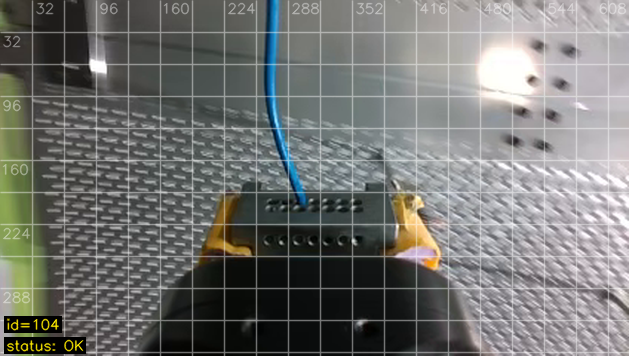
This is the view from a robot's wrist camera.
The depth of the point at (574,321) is 54.4 cm.
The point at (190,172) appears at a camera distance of 50.1 cm.
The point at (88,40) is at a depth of 44.5 cm.
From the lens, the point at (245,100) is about 46.9 cm away.
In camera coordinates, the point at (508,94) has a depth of 45.5 cm.
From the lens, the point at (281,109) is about 47.1 cm away.
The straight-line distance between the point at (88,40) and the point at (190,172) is 16.4 cm.
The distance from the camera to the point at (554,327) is 54.8 cm.
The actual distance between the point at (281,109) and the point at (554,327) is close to 42.1 cm.
